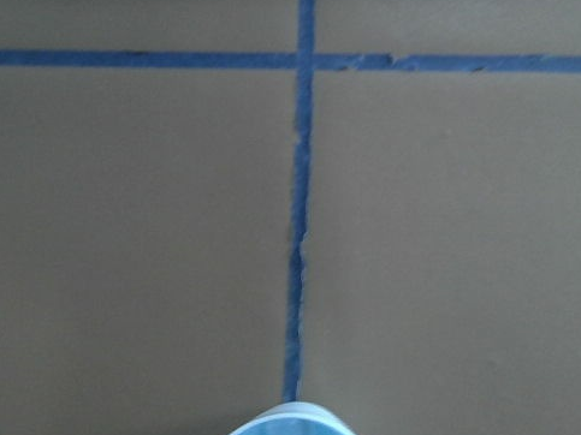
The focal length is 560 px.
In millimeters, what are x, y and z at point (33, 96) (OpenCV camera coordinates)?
(-147, -69, 325)

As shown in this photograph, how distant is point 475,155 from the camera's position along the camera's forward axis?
1.009 ft

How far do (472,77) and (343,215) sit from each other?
0.11 meters

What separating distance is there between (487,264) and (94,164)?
0.23m

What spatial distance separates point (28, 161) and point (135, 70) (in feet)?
0.26

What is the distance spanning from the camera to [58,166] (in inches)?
12.53

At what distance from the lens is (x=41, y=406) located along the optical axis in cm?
30.0

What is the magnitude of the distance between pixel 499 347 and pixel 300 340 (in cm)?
10.7

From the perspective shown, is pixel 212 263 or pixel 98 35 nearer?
pixel 212 263

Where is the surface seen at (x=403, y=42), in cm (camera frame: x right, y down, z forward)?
(6.4, -9.9, 31.8)

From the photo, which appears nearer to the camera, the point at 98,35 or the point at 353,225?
the point at 353,225

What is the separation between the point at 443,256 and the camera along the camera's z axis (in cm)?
30.1

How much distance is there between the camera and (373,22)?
321 mm

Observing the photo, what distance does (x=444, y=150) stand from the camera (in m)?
0.31

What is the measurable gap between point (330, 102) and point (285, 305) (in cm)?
11.6

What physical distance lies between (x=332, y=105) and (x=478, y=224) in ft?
0.34

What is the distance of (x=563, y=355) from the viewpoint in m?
0.29

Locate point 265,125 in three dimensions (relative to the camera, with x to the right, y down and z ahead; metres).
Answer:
(-0.014, -0.052, 0.316)

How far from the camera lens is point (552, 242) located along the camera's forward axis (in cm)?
29.9

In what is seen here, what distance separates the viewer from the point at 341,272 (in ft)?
0.99
